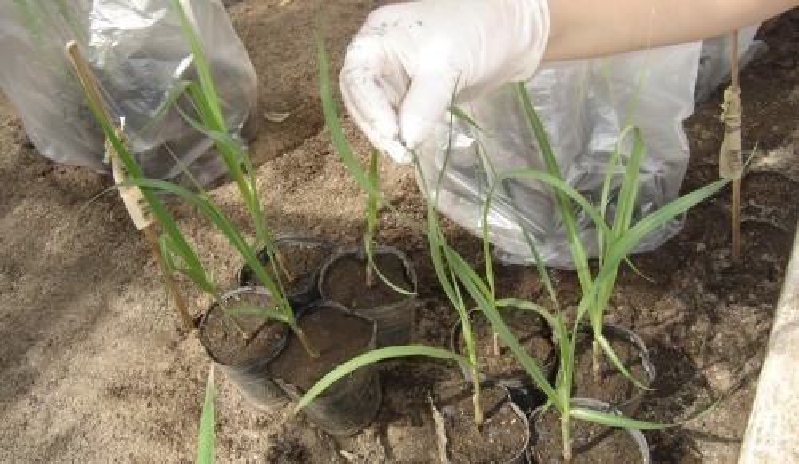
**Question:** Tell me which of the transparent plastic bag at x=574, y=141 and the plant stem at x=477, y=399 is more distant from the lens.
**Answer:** transparent plastic bag

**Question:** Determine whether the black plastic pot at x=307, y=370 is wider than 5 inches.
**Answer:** No

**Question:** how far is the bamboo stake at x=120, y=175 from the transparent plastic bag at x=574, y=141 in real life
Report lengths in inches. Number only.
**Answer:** 15.7

